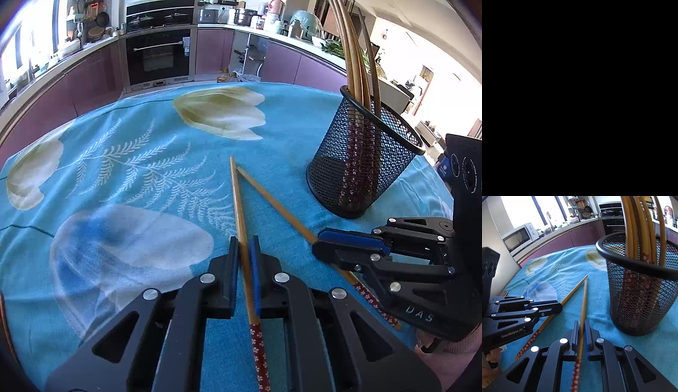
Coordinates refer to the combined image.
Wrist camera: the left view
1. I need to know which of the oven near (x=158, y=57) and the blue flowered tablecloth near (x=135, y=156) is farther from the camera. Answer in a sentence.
Between the oven near (x=158, y=57) and the blue flowered tablecloth near (x=135, y=156), the one lying at greater depth is the oven.
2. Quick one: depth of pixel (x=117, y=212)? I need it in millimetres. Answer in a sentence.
The range from the camera to pixel (x=117, y=212) is 126 millimetres.
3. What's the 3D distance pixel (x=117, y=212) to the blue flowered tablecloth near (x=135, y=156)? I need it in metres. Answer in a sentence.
The distance from pixel (x=117, y=212) to the blue flowered tablecloth near (x=135, y=156) is 0.065 metres.
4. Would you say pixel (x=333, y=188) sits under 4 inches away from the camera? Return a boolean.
false
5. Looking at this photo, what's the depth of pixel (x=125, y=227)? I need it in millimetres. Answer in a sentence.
From the viewpoint of this photo, pixel (x=125, y=227) is 122 millimetres away.
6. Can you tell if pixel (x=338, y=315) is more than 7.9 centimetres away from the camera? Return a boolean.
false
